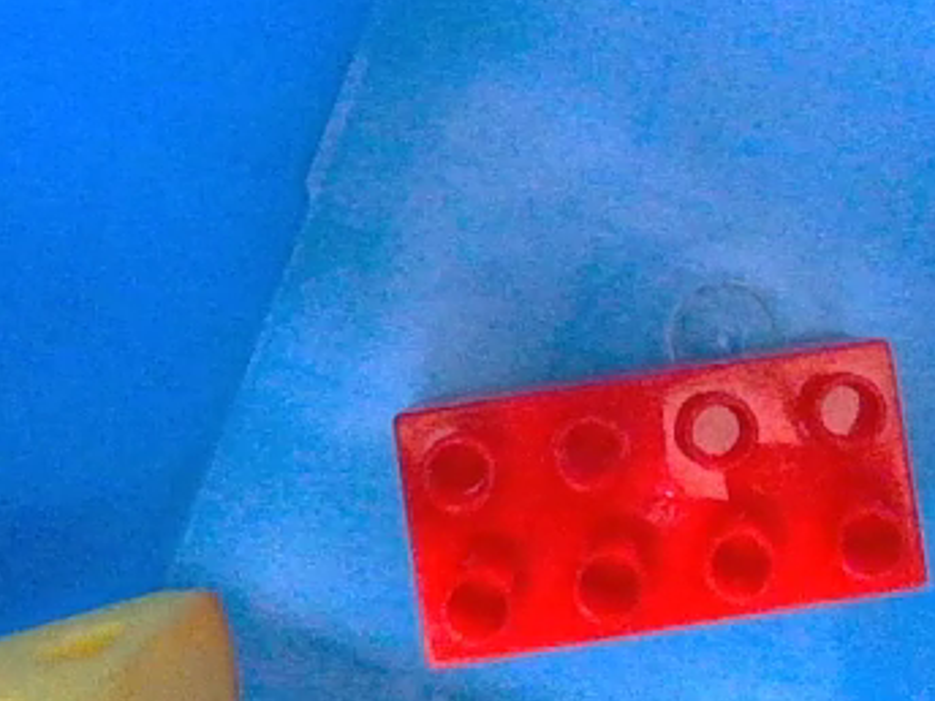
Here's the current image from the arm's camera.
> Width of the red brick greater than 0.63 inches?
Yep
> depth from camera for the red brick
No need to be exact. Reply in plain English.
The red brick lies at roughly 5 inches from the camera.
